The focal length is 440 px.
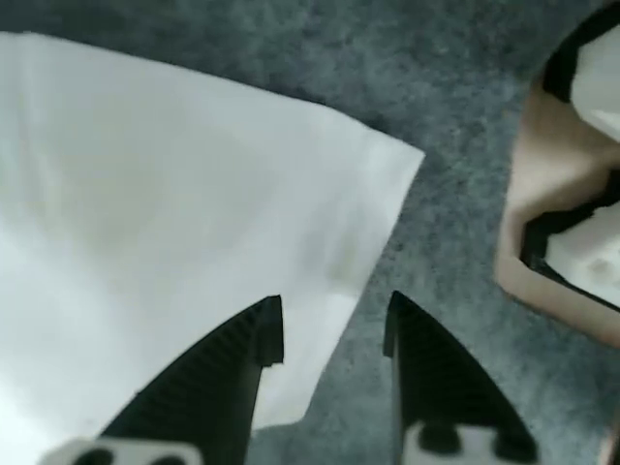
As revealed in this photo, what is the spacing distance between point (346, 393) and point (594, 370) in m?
0.093

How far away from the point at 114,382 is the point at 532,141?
166 mm

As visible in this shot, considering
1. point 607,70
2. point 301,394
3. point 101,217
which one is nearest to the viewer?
point 607,70

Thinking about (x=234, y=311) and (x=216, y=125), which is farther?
(x=234, y=311)

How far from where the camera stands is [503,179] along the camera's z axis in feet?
0.436

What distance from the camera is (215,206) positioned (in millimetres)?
139

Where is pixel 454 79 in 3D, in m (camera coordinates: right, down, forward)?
(0.041, -0.043, 0.122)

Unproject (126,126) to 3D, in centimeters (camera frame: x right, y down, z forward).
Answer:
(-5.4, -3.2, 13.0)

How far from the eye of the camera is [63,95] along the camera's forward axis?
12.7cm

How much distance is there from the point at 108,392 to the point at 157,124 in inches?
4.13

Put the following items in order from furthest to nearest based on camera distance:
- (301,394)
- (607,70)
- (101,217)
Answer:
1. (301,394)
2. (101,217)
3. (607,70)

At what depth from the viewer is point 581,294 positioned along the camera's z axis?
0.498ft

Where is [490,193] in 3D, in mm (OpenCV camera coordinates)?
(56, -12, 135)

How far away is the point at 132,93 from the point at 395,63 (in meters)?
0.076

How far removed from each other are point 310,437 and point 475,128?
13.2 cm

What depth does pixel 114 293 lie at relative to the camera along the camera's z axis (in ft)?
0.496

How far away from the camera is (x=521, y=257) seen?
14.6 centimetres

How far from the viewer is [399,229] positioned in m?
0.141

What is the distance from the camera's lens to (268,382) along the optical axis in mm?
166

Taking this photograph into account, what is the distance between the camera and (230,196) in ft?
0.453

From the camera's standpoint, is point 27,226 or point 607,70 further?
point 27,226

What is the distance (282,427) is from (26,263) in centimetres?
11.1

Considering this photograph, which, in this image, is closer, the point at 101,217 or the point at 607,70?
the point at 607,70
